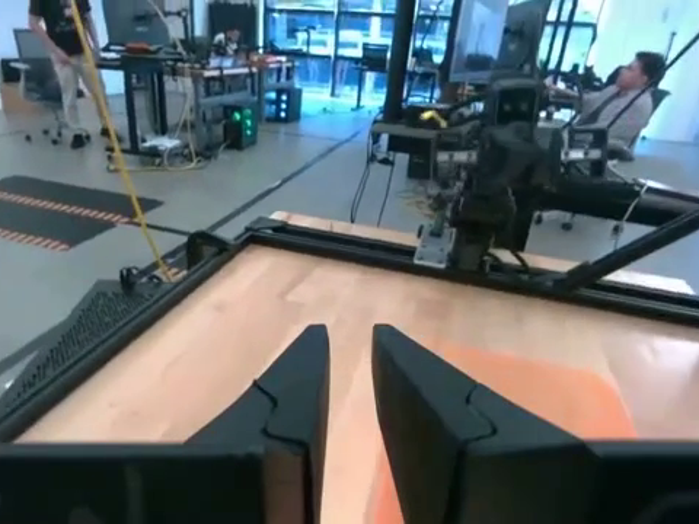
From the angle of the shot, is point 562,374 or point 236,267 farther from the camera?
point 236,267

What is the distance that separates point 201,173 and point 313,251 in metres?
3.668

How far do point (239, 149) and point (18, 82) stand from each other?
260.3 cm

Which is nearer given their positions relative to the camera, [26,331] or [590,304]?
[590,304]

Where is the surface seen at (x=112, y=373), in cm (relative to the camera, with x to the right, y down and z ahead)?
(-24.8, 11.7, 47.2)

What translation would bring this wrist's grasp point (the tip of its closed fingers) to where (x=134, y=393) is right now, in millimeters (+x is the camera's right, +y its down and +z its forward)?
(-214, 111, 340)

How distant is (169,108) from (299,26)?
1.843 meters

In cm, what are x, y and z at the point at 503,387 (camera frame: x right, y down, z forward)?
(16.4, 13.5, 52.0)

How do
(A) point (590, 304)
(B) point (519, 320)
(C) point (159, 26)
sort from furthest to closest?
(C) point (159, 26) → (A) point (590, 304) → (B) point (519, 320)

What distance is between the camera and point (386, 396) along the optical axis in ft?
0.301

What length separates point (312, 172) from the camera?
4.465m

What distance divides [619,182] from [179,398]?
3.272 feet

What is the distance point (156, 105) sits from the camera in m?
4.310

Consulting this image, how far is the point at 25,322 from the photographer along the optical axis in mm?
1917

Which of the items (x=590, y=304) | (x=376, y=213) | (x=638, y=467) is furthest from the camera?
(x=376, y=213)

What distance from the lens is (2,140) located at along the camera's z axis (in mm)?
4531

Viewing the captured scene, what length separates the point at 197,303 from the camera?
617 millimetres

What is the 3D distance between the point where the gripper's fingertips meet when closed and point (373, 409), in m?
0.384

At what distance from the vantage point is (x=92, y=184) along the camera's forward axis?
3602 millimetres

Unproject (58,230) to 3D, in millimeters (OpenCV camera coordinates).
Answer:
(-1818, -197, 2786)

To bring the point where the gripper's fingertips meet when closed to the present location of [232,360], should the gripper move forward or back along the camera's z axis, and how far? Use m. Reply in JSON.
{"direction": "forward", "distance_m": 0.406}

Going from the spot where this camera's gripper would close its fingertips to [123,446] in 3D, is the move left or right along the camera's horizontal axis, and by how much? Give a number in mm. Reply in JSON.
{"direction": "left", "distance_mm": 18}

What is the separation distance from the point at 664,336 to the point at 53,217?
10.970 ft

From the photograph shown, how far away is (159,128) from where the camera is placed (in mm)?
4443

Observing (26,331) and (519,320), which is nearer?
(519,320)

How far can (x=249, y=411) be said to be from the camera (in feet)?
0.212

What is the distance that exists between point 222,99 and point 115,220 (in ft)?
7.524
